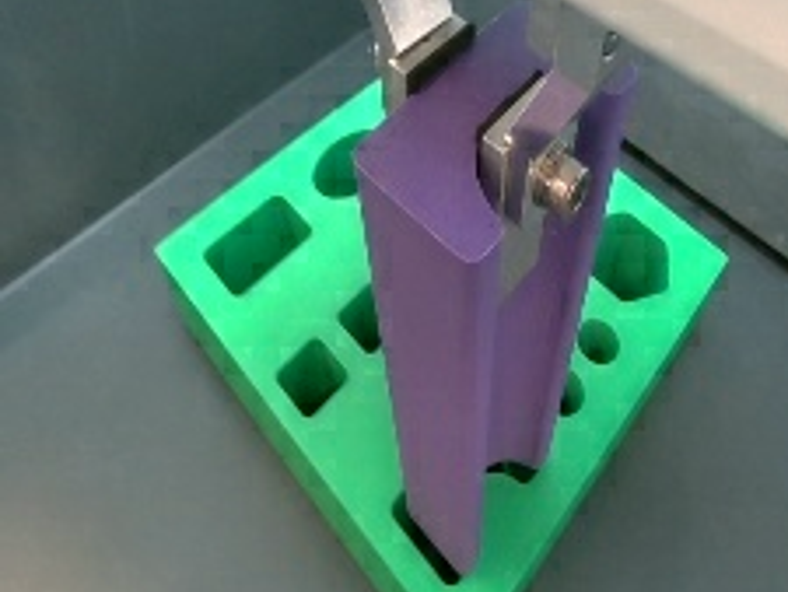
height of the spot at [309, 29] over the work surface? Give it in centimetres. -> roughly 2.2 cm
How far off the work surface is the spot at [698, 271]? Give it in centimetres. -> roughly 4.9 cm
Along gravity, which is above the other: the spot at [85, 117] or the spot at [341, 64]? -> the spot at [85, 117]
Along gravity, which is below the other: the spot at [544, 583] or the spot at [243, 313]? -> the spot at [544, 583]
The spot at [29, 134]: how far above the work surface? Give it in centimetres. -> roughly 5.3 cm
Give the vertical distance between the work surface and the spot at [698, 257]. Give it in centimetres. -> roughly 4.9 cm
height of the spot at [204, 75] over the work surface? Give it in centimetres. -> roughly 3.3 cm
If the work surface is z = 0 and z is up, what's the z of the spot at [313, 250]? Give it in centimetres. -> roughly 5.0 cm
